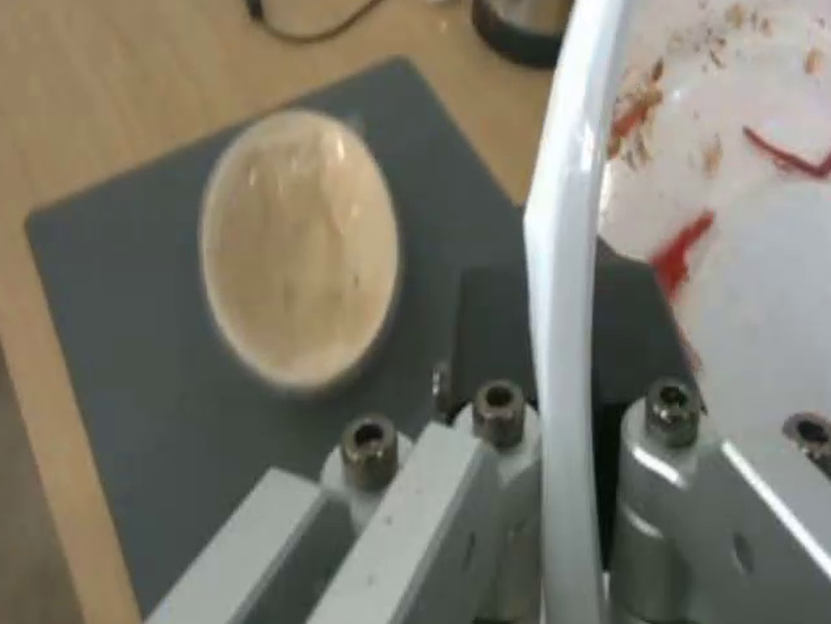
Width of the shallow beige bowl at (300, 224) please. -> 15.0cm
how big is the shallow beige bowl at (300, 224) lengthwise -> 21.3cm
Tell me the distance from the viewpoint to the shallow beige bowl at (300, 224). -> 57.2cm
